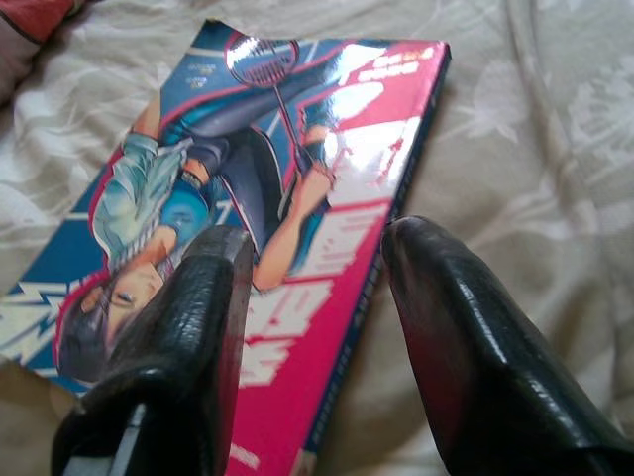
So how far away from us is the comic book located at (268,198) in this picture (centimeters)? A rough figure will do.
Its depth is about 17 cm.
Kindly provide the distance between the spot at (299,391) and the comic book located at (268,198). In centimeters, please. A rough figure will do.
It's about 8 cm.
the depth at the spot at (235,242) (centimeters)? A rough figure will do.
9 cm or so.
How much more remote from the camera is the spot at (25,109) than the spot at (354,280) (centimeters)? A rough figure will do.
Roughly 13 cm.
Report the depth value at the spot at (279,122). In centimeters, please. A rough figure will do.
About 20 cm.
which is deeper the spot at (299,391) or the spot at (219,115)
That would be the spot at (219,115).
